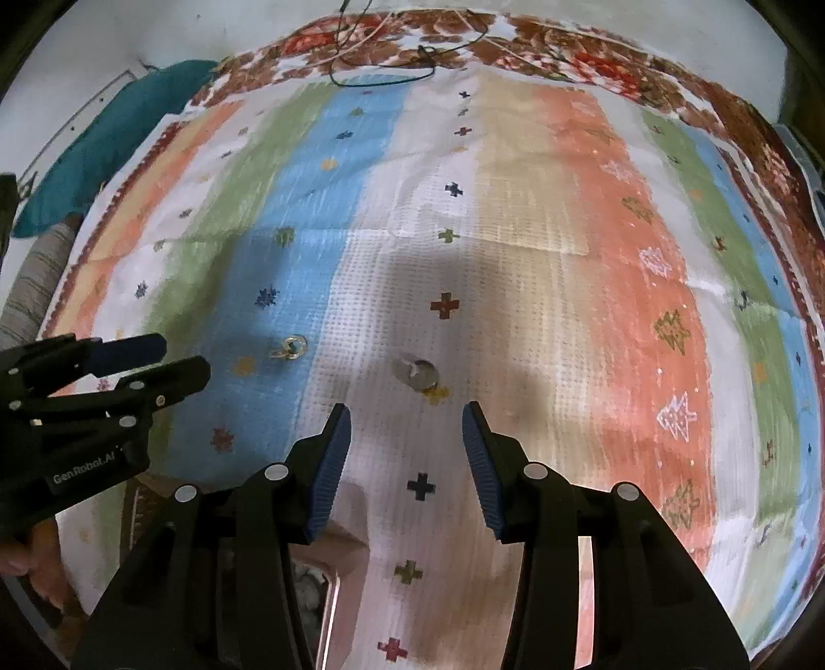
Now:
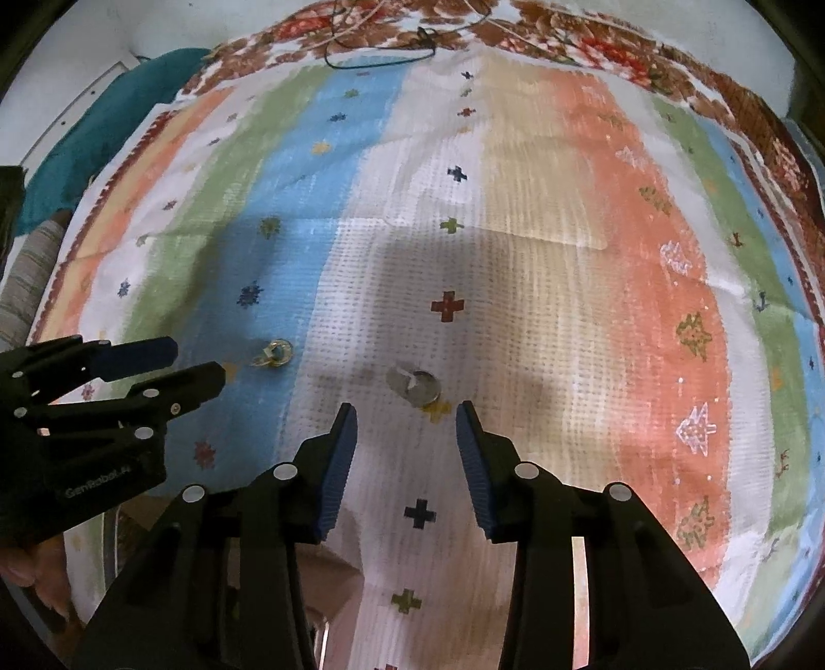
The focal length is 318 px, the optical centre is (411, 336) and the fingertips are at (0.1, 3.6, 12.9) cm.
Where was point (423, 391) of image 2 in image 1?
[423, 378]
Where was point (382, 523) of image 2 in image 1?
[387, 497]
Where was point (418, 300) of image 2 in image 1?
[418, 300]
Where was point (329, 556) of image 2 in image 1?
[336, 530]
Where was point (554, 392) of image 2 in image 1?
[539, 380]
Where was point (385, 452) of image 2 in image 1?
[390, 432]
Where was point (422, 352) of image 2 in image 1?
[422, 345]
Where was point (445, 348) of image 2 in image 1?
[442, 341]
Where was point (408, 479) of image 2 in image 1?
[410, 456]
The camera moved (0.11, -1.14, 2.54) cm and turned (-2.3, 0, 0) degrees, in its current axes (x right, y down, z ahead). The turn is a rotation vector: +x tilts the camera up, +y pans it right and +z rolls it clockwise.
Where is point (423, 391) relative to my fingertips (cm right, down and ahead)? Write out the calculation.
Same point in image 1: (423, 378)
Lens distortion: small
Corrected for the turn = (423, 378) rotated by (2.3, 0, 0) degrees = (423, 365)
Shift in y = 365 − 391 = -26 px
Pixels from centre = 365 − 336 = 29 px
Depth = (focal length × move down − pixels from centre × move ahead) ÷ shift = (318 × (-1.14) − 29 × 2.54) ÷ (-26) = (-362.52 − 73.66) ÷ (-26) = -436.18 ÷ (-26) = 16.8 cm
Right of the camera = (x − centre x) × depth ÷ focal length = (423 − 411) × 16.8 ÷ 318 = 0.6 cm
Down from the camera = (y − centre y) × depth ÷ focal length = (391 − 336) × 16.8 ÷ 318 = 2.9 cm
Offset = (right, down, depth) − fingertips = (0.6, 2.9, 16.8) − (0.1, 3.6, 12.9) = (0.5, -0.7, 3.9) cm
If I closed now, would that point be between the fingertips? no
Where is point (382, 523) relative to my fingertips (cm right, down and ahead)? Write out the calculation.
Same point in image 1: (387, 497)
Lens distortion: too large to triangulate
Depth by eye ≈ 14.3 cm
Right of the camera ≈ -1.5 cm
Down from the camera ≈ 9.6 cm
Offset = (right, down, depth) − fingertips = (-1.5, 9.6, 14.3) − (0.1, 3.6, 12.9) = (-1.6, 6.0, 1.4) cm
If I closed now, would that point be between the fingertips? no
